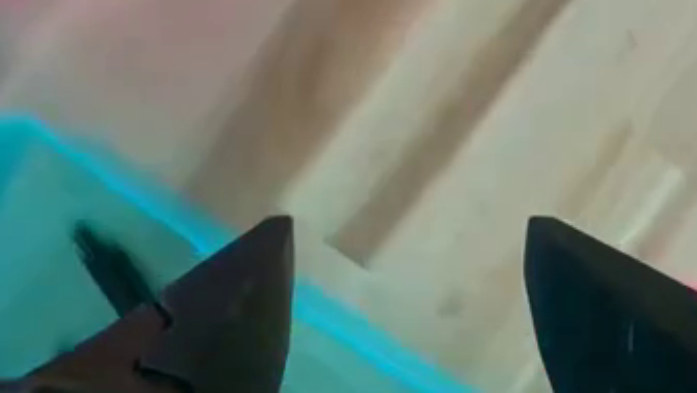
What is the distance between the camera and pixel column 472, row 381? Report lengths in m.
0.286m
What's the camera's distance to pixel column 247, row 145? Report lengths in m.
0.256m
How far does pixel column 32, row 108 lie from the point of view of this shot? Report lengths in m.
0.242m
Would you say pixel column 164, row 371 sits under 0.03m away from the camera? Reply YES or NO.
NO
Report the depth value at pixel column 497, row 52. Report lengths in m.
0.263m
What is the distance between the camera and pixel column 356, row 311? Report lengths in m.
0.273m
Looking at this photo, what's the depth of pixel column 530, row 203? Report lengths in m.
0.276m
